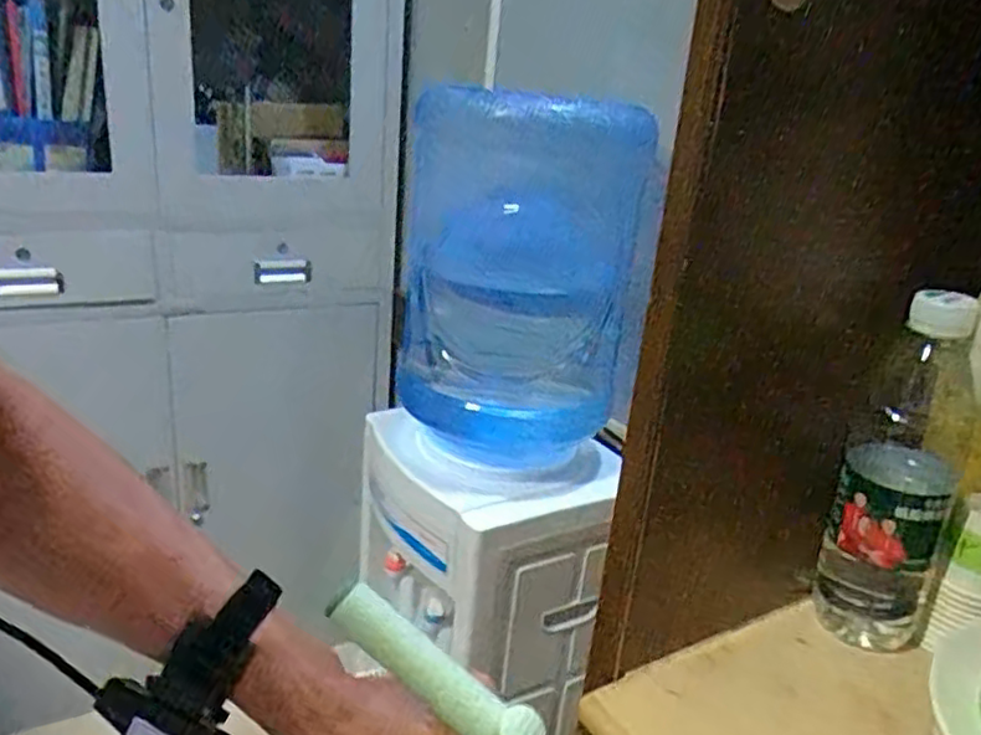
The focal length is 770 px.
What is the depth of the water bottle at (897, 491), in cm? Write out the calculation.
Edges: (966, 293), (863, 649)
True size ≈ 22.8 cm
Size in the image = √((966 − 863)² + (649 − 293)²) = 371 px
Distance = focal length × true size / size in the image = 770 × 22.8 / 371 = 47.3 cm
